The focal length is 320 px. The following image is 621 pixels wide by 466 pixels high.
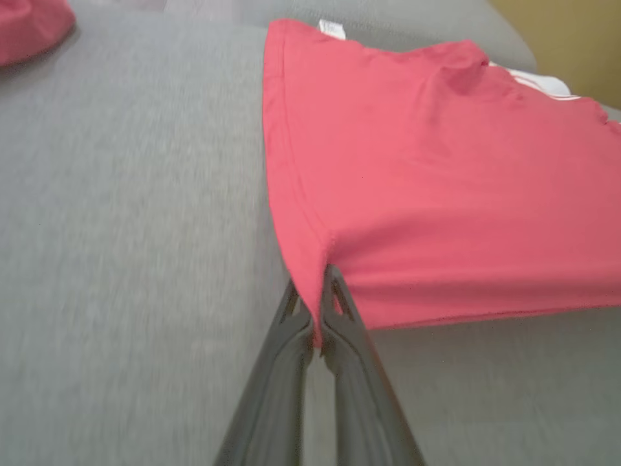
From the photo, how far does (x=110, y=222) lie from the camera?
152 mm

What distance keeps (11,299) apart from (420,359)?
0.589ft

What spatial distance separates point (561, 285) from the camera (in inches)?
6.44

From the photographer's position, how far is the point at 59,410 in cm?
11.0

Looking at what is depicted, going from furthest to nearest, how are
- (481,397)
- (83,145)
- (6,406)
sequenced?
1. (83,145)
2. (481,397)
3. (6,406)

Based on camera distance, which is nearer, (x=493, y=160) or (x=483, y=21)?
(x=493, y=160)

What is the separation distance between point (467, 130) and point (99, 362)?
27.6 centimetres

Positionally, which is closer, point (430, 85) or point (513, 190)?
point (513, 190)

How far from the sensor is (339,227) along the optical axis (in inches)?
6.04

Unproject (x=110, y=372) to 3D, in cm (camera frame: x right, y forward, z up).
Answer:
(-7.7, 11.9, -5.4)

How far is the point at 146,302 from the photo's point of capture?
0.135 m

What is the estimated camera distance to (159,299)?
13.7cm

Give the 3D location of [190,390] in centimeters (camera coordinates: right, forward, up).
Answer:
(-4.7, 12.2, -6.2)

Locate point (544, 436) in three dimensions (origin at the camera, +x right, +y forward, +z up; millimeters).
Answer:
(115, 143, -100)

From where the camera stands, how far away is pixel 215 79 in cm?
23.7

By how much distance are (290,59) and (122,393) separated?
261 mm

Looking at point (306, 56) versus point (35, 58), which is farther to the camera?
point (306, 56)

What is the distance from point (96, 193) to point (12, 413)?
10.0 centimetres

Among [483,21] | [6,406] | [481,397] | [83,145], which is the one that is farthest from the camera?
[483,21]

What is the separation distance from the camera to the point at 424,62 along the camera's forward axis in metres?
0.306

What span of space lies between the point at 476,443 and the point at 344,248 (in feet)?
0.351

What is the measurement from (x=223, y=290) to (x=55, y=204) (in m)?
0.092

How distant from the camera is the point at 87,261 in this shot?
0.458 feet
